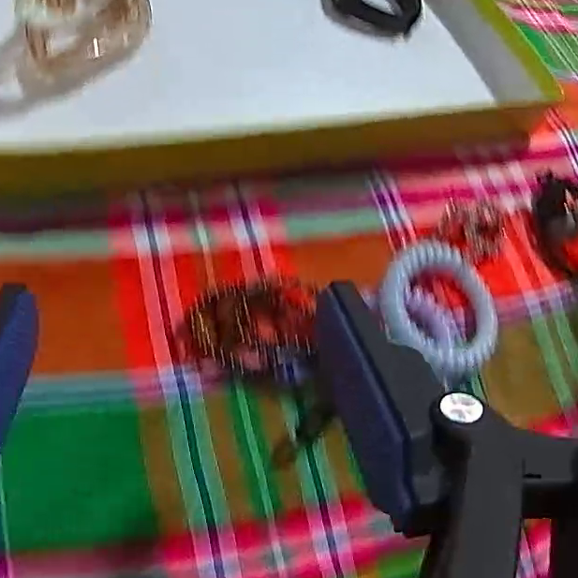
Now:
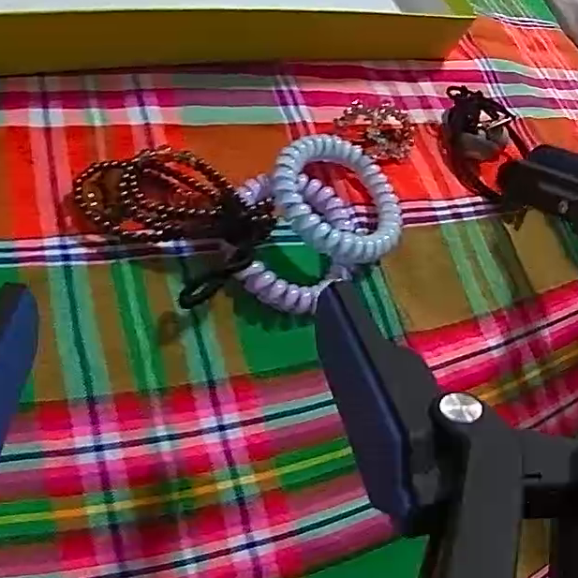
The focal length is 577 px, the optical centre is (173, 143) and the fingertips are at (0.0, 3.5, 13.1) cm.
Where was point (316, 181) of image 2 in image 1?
[419, 293]
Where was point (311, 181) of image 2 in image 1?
[415, 294]
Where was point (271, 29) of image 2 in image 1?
[371, 134]
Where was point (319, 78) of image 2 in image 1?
[415, 172]
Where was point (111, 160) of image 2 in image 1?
[220, 286]
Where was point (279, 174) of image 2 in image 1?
[385, 290]
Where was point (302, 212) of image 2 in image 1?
[408, 328]
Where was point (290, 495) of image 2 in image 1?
out of view
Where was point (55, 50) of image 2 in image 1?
[156, 165]
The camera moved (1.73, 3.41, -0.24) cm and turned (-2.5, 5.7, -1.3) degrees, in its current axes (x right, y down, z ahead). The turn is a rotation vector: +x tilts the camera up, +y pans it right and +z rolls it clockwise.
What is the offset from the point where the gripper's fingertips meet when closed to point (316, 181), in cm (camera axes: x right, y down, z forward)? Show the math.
Same point in image 1: (419, 293)
Lens distortion: too large to triangulate
Estimated depth ≈ 20.6 cm
Right of the camera = (x - centre x) · depth / focal length = (316 - 173) · 20.6 / 577 = 5.1 cm
Down from the camera = (y - centre y) · depth / focal length = (181 - 143) · 20.6 / 577 = 1.4 cm
From the fingertips = (right, down, depth) - fingertips = (5.1, 1.4, 20.6) - (0.0, 3.5, 13.1) = (5.1, -2.1, 7.5) cm
Between the fingers? no
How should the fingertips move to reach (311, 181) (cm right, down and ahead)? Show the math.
Same point in image 1: (415, 294)
Lens distortion: too large to triangulate
Estimated depth ≈ 20.6 cm
Right of the camera = (x - centre x) · depth / focal length = (311 - 173) · 20.6 / 577 = 4.9 cm
Down from the camera = (y - centre y) · depth / focal length = (181 - 143) · 20.6 / 577 = 1.4 cm
From the fingertips = (right, down, depth) - fingertips = (4.9, 1.4, 20.6) - (0.0, 3.5, 13.1) = (4.9, -2.1, 7.5) cm
Between the fingers? no
